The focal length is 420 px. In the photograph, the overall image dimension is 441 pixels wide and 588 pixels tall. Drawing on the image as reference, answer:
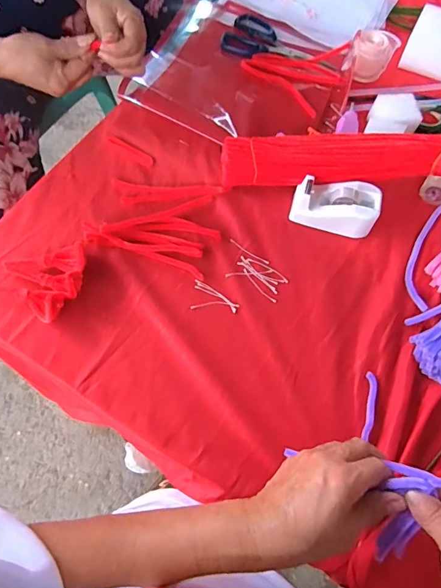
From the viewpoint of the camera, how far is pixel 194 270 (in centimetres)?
51.2

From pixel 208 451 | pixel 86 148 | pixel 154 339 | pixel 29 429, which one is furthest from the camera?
pixel 29 429

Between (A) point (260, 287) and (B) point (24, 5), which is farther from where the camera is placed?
(B) point (24, 5)

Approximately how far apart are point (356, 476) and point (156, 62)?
61.6 centimetres

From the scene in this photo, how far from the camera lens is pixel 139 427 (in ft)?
1.425

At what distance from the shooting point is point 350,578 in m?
0.379

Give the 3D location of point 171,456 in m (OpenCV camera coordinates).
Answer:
(-0.050, 0.167, 0.421)

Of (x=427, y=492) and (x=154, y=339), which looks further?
(x=154, y=339)

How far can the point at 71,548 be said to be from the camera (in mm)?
288

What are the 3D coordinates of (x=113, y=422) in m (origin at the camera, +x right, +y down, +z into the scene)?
(-0.114, 0.137, 0.437)

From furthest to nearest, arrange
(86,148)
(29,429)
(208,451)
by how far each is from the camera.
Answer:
1. (29,429)
2. (86,148)
3. (208,451)

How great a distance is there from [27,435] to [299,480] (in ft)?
2.733

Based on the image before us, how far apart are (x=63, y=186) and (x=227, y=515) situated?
45.7 cm

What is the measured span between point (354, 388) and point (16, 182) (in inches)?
21.70

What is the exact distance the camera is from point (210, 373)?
460 mm

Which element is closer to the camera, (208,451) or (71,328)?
(208,451)

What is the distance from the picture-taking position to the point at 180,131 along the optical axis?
0.593 metres

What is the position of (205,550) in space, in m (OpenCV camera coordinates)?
(-0.011, 0.180, 0.285)

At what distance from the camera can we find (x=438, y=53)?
649 mm

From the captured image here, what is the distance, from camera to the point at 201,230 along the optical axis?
538 mm

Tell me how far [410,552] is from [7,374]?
957 mm

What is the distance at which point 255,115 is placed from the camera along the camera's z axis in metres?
0.612

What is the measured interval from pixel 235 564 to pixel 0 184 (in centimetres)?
57.1
